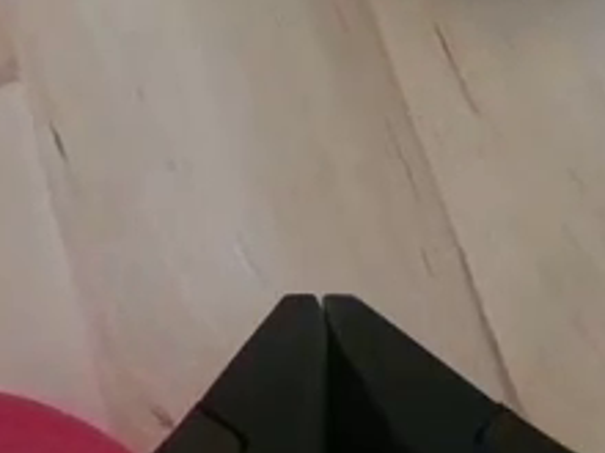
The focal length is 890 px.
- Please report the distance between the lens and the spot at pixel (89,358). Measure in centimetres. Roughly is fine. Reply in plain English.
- Relative to the camera, the spot at pixel (89,358) sits at a depth of 22 centimetres.
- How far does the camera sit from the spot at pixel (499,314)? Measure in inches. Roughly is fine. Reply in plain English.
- Looking through the camera, the spot at pixel (499,314) is about 8 inches away.
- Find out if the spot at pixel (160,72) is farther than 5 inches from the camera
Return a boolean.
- True
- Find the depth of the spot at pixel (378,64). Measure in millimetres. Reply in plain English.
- From the lens, the spot at pixel (378,64) is about 226 millimetres away.
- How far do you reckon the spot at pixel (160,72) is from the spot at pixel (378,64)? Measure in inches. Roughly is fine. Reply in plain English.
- Measured point to point, the spot at pixel (160,72) and the spot at pixel (378,64) are 2 inches apart.
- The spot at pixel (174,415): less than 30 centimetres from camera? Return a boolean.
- True
